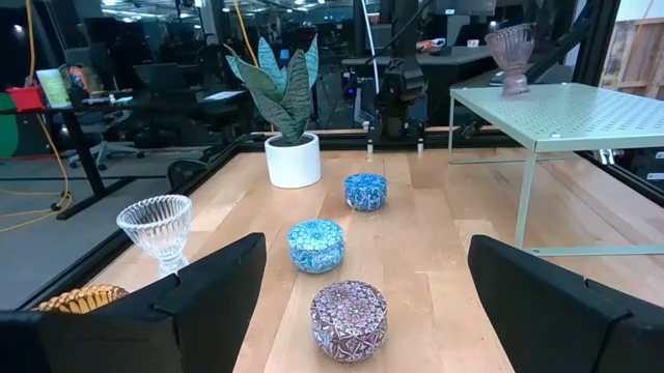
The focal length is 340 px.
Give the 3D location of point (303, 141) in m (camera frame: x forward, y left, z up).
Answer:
(0.616, 0.058, 0.089)

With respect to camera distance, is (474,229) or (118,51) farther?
(118,51)

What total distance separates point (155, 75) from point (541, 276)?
257.8 cm

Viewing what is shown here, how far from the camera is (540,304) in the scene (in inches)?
2.93

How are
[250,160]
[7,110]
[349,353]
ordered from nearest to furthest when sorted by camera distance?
[349,353] < [250,160] < [7,110]

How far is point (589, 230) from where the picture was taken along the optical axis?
0.420 metres

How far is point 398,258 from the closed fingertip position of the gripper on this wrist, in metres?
0.295

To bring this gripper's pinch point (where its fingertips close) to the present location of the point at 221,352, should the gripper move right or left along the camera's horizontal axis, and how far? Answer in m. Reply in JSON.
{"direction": "left", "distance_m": 0.036}

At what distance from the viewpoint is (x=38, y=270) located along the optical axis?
1.812m

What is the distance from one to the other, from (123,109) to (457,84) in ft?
6.314

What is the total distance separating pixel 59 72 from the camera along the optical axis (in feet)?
6.602

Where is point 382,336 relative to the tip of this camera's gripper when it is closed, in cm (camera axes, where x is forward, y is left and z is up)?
(15.7, -2.8, -9.7)

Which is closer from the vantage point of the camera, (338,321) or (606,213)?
(338,321)

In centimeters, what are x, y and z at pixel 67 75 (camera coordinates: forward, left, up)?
(208.4, 167.5, 72.3)

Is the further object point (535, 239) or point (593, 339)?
point (535, 239)

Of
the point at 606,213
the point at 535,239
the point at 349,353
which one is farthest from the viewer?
the point at 606,213

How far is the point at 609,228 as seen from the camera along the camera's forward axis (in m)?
0.420

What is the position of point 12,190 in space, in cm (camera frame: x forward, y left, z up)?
(297.4, 288.0, 0.0)

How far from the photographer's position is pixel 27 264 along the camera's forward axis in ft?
6.142

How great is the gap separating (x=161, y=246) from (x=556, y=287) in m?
0.349

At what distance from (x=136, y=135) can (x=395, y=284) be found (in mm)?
3894

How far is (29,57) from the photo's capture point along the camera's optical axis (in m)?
2.579

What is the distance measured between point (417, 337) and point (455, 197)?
283mm

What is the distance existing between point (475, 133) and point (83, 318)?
2.682ft

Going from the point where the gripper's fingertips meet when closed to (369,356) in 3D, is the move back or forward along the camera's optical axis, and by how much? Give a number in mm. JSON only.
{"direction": "forward", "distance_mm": 164}

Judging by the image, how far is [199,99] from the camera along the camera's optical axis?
2015 millimetres

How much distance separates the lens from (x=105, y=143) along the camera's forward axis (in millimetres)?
3542
